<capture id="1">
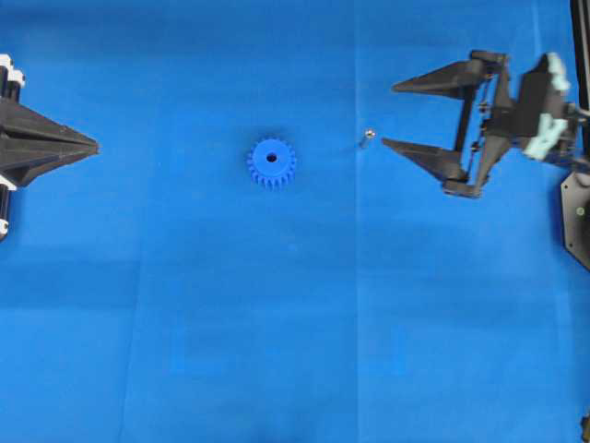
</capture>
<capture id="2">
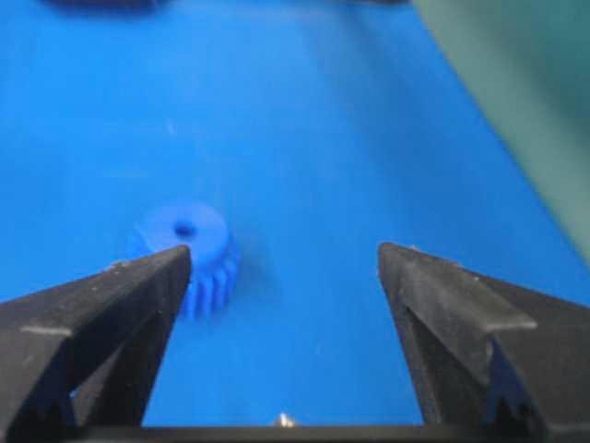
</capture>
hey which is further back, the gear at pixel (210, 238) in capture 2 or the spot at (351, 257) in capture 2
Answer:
the spot at (351, 257) in capture 2
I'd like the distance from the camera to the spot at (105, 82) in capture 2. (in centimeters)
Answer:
51.0 cm
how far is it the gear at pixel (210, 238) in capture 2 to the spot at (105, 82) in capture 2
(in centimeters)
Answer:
24.3 cm
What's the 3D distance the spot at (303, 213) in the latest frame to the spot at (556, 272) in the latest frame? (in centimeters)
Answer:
18.4 cm
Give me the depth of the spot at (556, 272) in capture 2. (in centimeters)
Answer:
42.4 cm
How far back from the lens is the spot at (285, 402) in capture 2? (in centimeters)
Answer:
31.5 cm
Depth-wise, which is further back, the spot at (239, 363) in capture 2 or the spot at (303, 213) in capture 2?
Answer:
the spot at (303, 213) in capture 2
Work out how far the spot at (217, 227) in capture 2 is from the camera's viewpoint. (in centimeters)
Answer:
34.7 cm
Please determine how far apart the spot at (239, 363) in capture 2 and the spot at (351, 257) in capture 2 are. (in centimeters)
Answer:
11.4 cm
